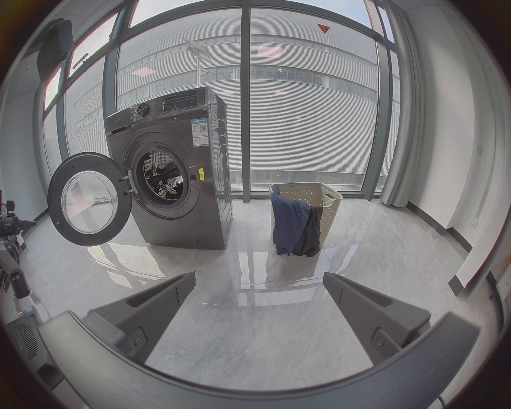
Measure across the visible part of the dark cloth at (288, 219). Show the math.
Real span ≈ 14.5 cm
Opposite edges: (274, 220), (307, 218)
Span in pixels = √((307 − 274)² + (220 − 218)²) = 33 px
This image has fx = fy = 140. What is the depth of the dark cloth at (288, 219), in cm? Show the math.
Depth = focal length × real span ÷ span in pixels = 140 × 14.5 ÷ 33 = 61.5 cm
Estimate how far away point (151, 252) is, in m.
0.76
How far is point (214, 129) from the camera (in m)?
0.54
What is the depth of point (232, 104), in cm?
103.2
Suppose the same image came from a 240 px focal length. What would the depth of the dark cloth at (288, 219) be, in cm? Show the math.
Depth = focal length × real span ÷ span in pixels = 240 × 14.5 ÷ 33 = 105.5 cm
